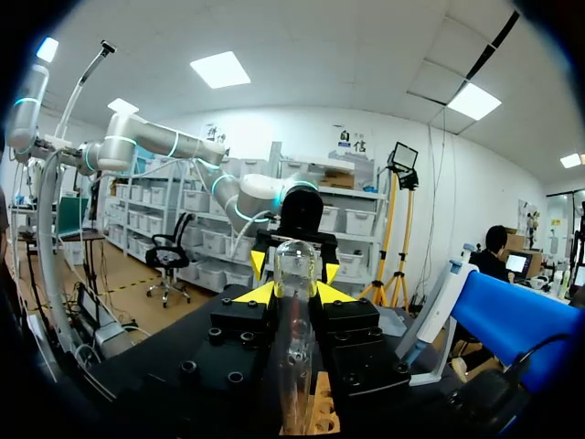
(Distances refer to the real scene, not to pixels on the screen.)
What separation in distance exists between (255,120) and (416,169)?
7.655 feet

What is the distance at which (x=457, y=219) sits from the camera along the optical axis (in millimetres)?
2008

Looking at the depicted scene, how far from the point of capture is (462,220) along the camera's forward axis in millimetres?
1993

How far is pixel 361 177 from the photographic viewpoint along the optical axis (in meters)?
2.253

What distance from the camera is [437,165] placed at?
208.3cm

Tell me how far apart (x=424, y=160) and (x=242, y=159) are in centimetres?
232.7

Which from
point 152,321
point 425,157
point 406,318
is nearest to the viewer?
point 406,318

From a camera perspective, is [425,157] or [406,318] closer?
[406,318]

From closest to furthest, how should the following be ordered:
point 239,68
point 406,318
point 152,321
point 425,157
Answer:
point 406,318 → point 152,321 → point 239,68 → point 425,157

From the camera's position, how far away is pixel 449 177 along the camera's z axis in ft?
6.763

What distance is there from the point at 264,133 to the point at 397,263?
95.61 inches

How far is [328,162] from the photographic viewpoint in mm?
1893

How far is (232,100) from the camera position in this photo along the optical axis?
2.431 meters

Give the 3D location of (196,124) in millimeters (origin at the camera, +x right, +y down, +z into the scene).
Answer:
(-1692, -1500, 2702)

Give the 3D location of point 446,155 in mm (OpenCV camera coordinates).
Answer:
(2186, -851, 2081)

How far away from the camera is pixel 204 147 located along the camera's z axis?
64.9 centimetres

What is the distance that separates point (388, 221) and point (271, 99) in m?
2.201

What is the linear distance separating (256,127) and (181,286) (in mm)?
2344

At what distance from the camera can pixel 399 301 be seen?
202.3cm

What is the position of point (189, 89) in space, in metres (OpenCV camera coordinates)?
(-1.549, -1.809, 2.059)

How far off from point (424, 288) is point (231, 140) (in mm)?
3406

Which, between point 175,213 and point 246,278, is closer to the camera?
point 246,278

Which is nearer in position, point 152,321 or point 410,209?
point 152,321
